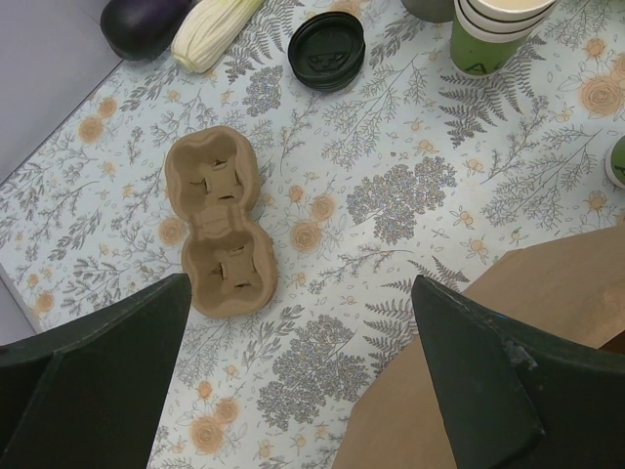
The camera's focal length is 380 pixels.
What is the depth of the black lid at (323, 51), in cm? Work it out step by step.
Physical span ≈ 9.3 cm
Edge pixels: (288, 51), (364, 51)
Span in the image = 364 - 288 = 76 px
Depth = focal length * physical span / span in the image = 380 * 9.3 / 76 = 46.5 cm
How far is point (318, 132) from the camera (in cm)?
48.1
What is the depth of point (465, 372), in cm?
10.4
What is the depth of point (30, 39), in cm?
46.6
